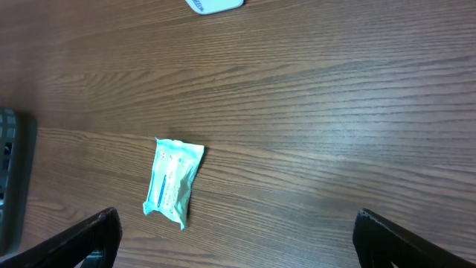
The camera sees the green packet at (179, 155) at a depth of 0.369 m.
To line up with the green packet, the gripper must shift left.
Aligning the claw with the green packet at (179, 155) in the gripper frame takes 0.087 m left and 0.113 m down.
